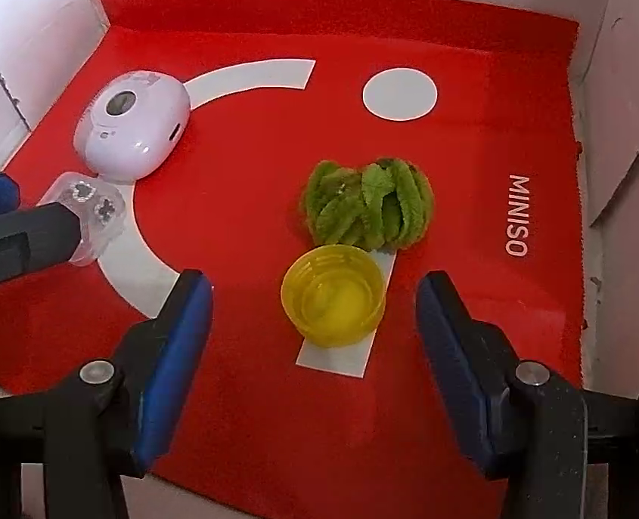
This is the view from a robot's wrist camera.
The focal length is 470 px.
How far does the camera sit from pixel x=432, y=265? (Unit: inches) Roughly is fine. Looks like 6 inches.
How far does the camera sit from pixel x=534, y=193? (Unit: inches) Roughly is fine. Looks like 6 inches.
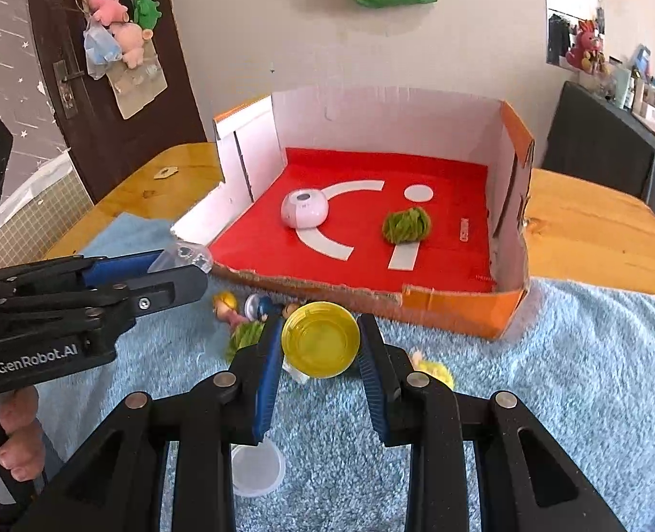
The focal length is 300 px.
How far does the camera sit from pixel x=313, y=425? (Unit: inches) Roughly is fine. Looks like 6 inches.
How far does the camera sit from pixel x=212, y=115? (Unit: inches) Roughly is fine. Looks like 57 inches.
